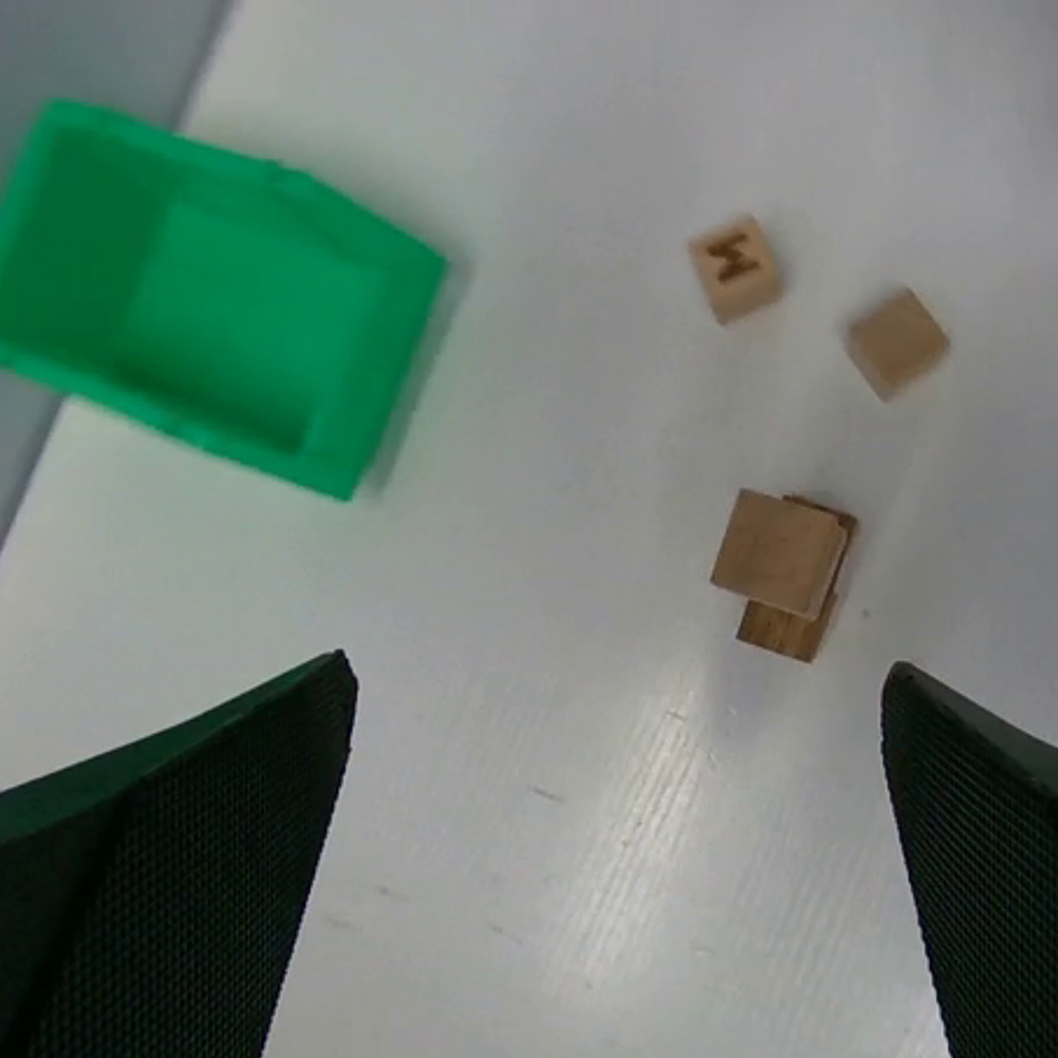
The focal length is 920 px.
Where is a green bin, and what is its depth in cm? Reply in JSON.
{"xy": [181, 281], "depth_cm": 46.1}
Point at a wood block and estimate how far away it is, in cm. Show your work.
Position in the image: (732, 258)
Edge pixels: (719, 230), (755, 309)
Apparent size = √((755 - 719)² + (309 - 230)²) = 87 px
Real size ≈ 3.6 cm
Distance = focal length · real size / apparent size = 920 · 3.6 / 87 = 38.1 cm
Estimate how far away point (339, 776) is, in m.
0.145
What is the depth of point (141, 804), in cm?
8.9
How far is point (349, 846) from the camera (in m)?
0.422
